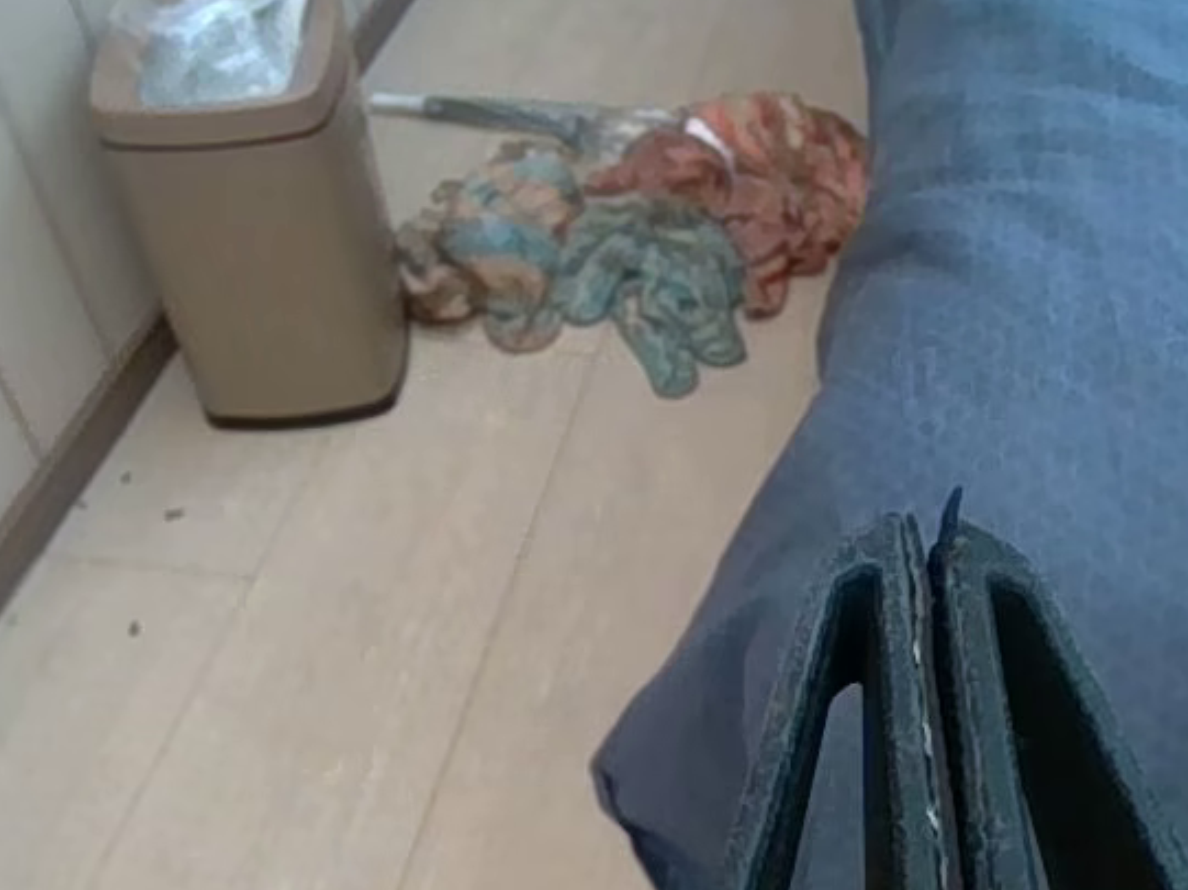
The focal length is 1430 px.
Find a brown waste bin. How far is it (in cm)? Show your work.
Position in the image: (253, 190)
Opposite edges: (143, 242), (378, 185)
Span in pixels = √((378 - 143)² + (242 - 185)²) = 242 px
Actual span ≈ 18.9 cm
Distance = focal length · actual span / span in pixels = 1430 · 18.9 / 242 = 111.7 cm
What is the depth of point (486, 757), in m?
1.06
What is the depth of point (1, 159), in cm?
108.9
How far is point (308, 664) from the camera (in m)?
1.12
